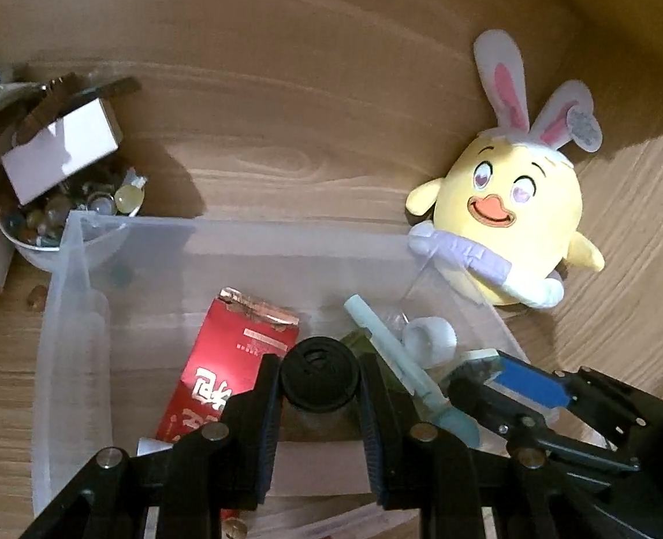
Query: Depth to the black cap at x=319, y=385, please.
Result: 10.7 centimetres.
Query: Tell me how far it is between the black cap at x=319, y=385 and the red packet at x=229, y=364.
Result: 9.4 centimetres.
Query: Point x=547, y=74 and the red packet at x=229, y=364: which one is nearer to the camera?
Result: The red packet at x=229, y=364.
